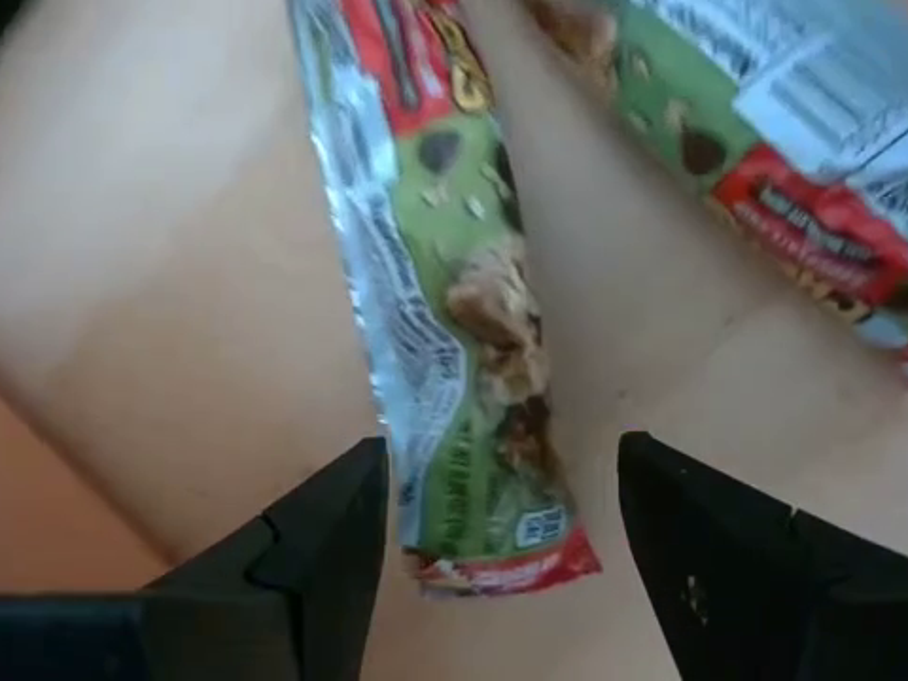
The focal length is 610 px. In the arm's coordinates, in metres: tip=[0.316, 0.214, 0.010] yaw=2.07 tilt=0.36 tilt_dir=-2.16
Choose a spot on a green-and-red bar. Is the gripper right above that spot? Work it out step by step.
Green-and-red bar: pixel (456, 324)
Where the gripper would land: (498, 454)
Error right in the picture ≈ -0.007 m
Error up in the picture ≈ 0.023 m
Picture right, in the arm's axes = (cos(yaw), sin(yaw)) = (cos(2.07), sin(2.07)) = (-0.479, 0.878)
Picture up, in the arm's axes = (-sin(yaw), cos(yaw)) = (-0.878, -0.479)
Move = error right × picture right + error up × picture up = -0.007 × (-0.479, 0.878) + 0.023 × (-0.878, -0.479) = (-0.017, -0.017) m
Goal = tip + move = (0.316, 0.214) + (-0.017, -0.017) = (0.299, 0.197) m
Length of the move = √((-0.017)² + (-0.017)²) = 0.024 m
Lined up (within 0.02 m)? 0.024 ≥ 0.02, so no
